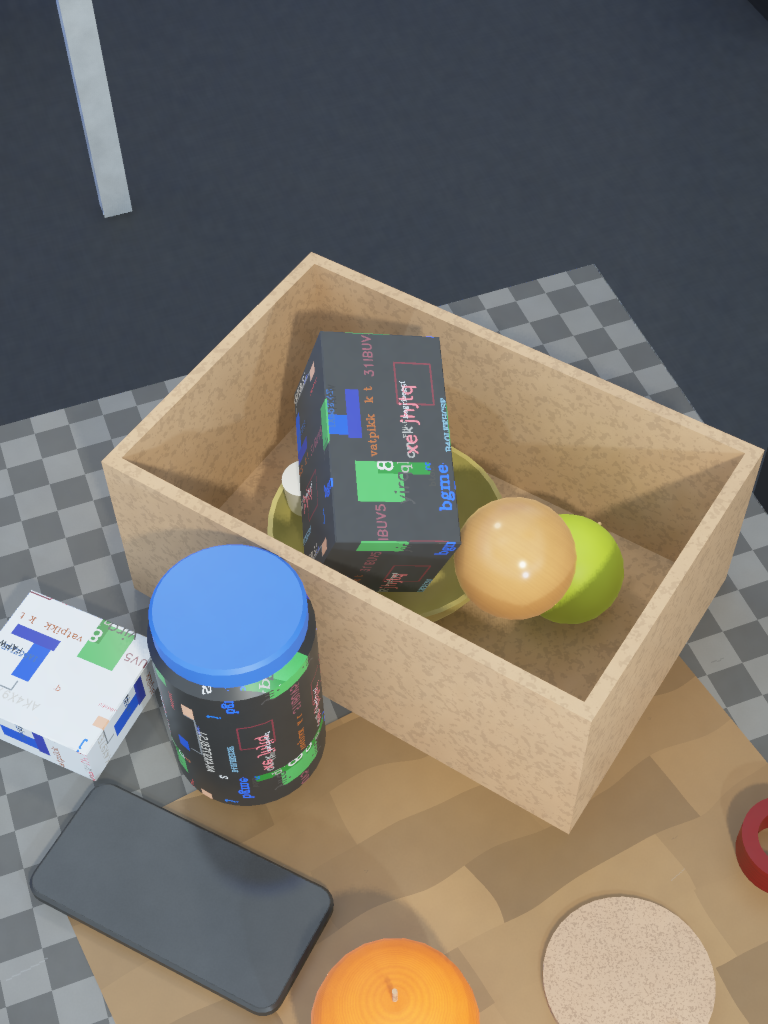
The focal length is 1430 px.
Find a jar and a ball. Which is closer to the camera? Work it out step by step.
Jar: at (238, 673), depth ~ 67.4 cm
Ball: at (515, 558), depth ~ 74.4 cm
Depths: 67.4 < 74.4
Closer: jar
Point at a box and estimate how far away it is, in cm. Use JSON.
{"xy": [376, 459], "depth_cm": 76.6}
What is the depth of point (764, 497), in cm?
137.9
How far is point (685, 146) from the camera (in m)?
2.137
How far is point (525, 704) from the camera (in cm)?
69.6
